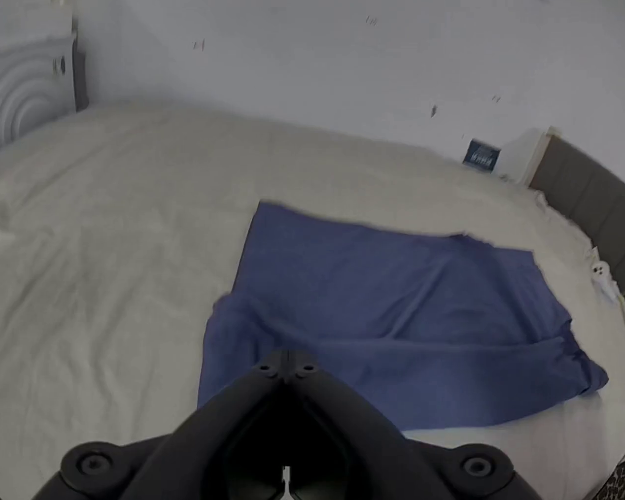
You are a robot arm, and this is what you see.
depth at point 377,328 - 34 centimetres
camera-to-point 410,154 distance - 95 centimetres
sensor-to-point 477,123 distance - 100 centimetres
